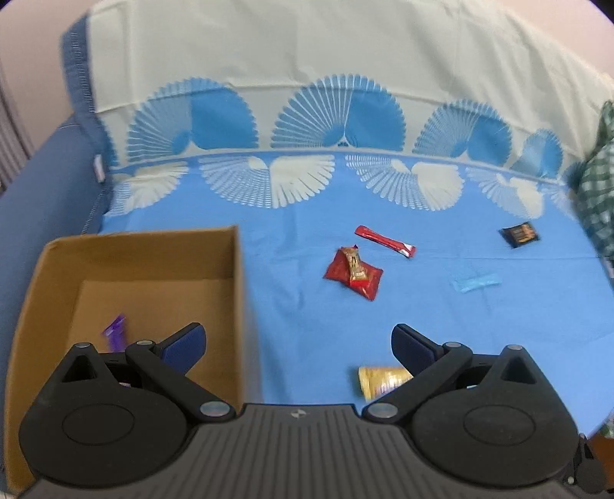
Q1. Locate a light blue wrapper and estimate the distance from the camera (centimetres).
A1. (476,282), 41.3 cm

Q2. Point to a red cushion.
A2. I don't see any red cushion in this image.

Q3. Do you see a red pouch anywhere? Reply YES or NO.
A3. YES.

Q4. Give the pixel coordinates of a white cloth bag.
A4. I can't spot any white cloth bag.

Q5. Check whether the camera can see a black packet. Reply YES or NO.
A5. YES.

